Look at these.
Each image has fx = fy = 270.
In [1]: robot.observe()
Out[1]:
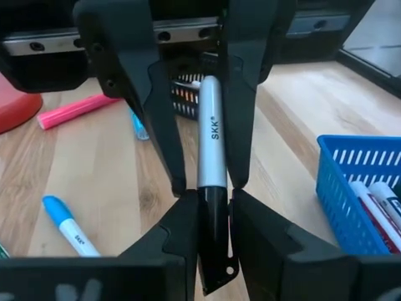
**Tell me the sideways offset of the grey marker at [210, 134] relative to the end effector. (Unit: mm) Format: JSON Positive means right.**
{"right_mm": -2}

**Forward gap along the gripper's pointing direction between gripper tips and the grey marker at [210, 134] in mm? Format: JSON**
{"result_mm": 9}

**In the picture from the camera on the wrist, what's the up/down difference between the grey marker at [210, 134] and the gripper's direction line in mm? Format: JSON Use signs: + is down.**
{"down_mm": -24}

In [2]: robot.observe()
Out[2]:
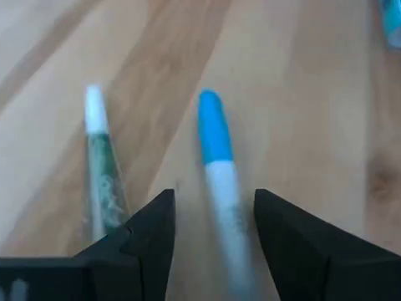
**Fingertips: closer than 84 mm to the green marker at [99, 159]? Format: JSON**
{"result": true}

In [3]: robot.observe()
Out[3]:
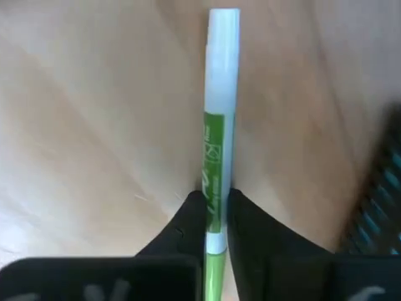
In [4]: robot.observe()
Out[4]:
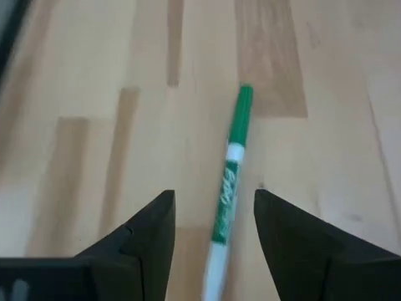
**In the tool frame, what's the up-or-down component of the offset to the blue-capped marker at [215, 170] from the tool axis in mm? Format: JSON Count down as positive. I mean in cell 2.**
{"down_mm": -10}

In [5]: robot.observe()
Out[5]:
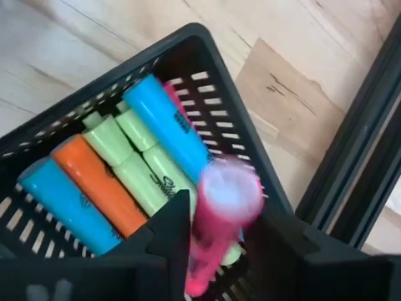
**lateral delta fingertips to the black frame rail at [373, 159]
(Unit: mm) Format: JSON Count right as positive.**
{"right_mm": 155}

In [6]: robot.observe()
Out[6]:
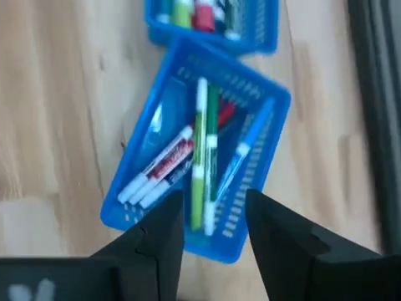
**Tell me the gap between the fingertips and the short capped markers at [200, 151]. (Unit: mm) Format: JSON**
{"result_mm": 136}

